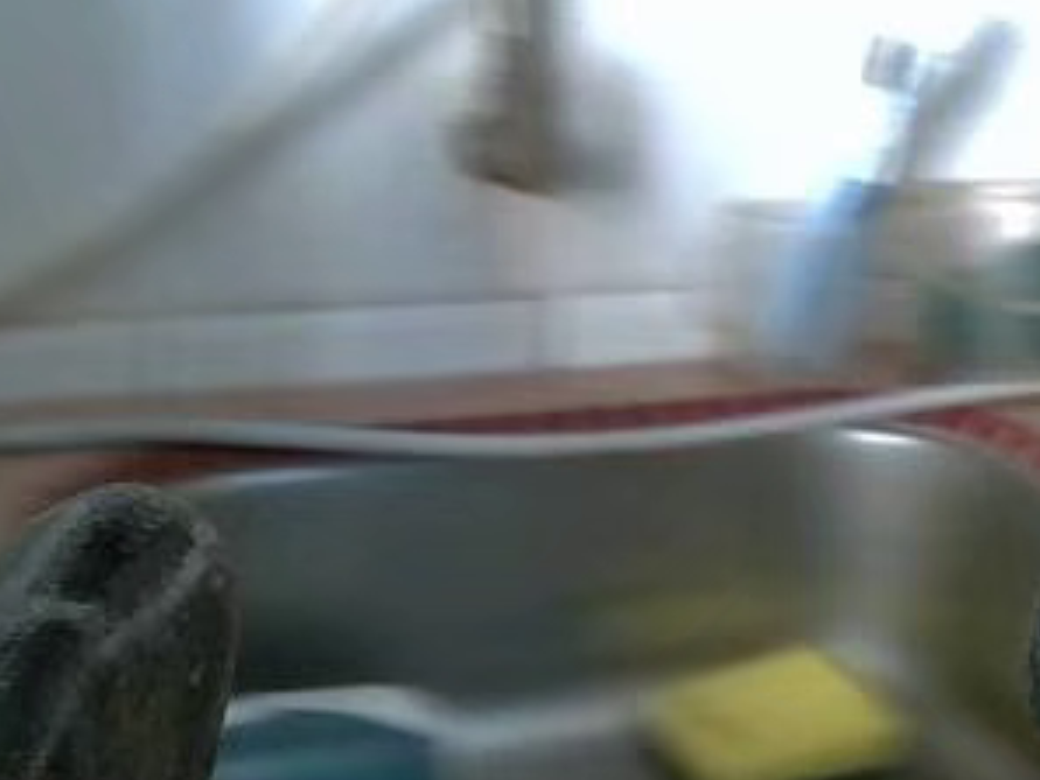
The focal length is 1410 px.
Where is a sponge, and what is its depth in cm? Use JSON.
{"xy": [768, 718], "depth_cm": 63.5}
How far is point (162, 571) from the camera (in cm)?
8.9
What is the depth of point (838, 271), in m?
0.654
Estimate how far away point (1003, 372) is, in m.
0.640
